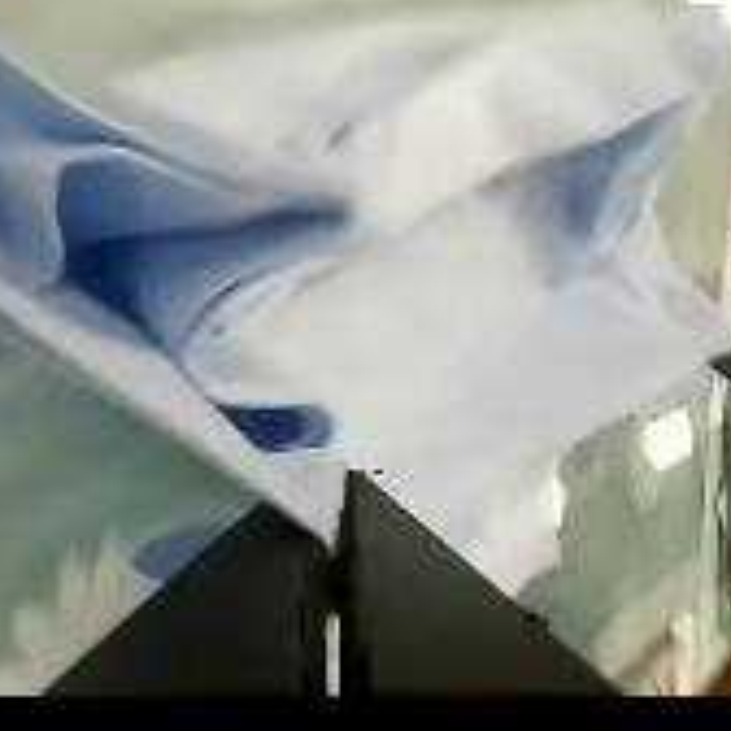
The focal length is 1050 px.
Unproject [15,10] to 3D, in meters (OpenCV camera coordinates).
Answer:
(-0.096, -0.097, 0.283)

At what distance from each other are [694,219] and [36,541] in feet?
2.105

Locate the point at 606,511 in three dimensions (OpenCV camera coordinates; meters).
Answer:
(0.176, 0.106, 0.766)

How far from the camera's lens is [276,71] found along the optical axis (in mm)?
378

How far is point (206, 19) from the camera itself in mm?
344

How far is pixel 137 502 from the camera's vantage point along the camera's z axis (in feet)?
1.165

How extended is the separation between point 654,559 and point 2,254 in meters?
0.701

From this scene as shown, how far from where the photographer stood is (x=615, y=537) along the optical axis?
785mm

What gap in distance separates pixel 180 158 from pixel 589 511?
0.480 meters

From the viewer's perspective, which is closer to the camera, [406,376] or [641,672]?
[406,376]

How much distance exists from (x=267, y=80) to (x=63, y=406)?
0.140 meters

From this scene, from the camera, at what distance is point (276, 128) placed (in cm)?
38.1

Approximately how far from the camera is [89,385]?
0.329 metres

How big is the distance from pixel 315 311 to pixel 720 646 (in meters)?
0.831

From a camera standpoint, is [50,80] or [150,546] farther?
[150,546]

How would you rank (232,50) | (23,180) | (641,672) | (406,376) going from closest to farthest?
(23,180) < (232,50) < (406,376) < (641,672)

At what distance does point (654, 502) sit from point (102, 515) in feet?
1.999

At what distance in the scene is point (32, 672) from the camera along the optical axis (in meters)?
0.325

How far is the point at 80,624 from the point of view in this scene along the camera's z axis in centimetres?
34.0

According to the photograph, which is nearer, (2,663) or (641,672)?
(2,663)

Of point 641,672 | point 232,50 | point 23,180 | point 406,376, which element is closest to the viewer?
point 23,180

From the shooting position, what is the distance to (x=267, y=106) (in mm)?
376

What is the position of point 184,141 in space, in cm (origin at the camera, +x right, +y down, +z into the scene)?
(-6.0, -7.4, 34.4)
